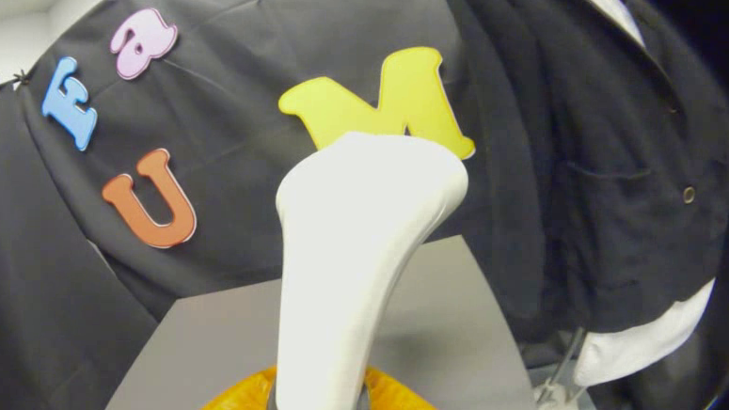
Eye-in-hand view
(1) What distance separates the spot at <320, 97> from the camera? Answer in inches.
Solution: 23.8 inches
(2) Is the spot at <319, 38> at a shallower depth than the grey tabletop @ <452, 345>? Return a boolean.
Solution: false
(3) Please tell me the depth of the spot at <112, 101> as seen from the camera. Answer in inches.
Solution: 21.3 inches
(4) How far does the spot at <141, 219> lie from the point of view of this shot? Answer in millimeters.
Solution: 715 millimeters
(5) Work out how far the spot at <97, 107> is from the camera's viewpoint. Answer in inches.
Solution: 21.1 inches
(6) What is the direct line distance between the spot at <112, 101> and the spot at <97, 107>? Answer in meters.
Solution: 0.063 meters
